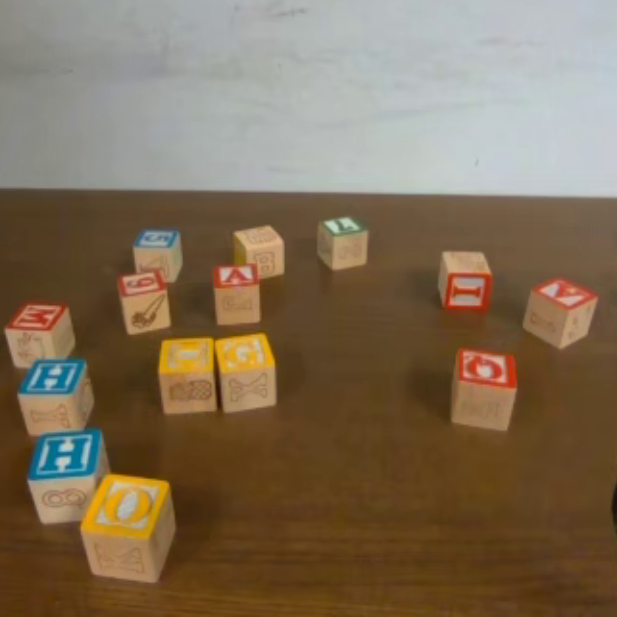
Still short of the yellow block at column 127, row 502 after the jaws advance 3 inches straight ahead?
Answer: Yes
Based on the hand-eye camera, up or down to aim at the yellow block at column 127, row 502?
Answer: down
